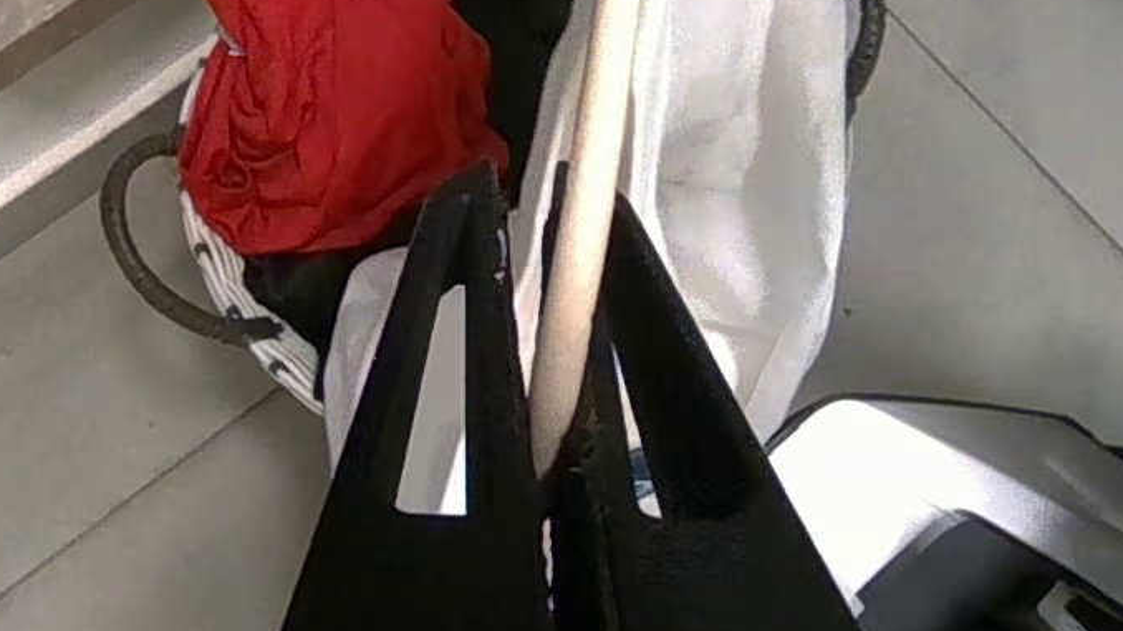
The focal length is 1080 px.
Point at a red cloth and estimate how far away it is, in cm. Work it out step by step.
Position in the image: (335, 125)
Edge pixels: (201, 85), (473, 33)
Span in the image = sqrt((473 - 201)^2 + (85 - 33)^2) = 277 px
Physical span ≈ 15.8 cm
Depth = focal length * physical span / span in the image = 1080 * 15.8 / 277 = 61.6 cm
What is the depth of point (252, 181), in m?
0.61
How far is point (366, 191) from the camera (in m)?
0.59
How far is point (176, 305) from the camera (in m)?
0.56
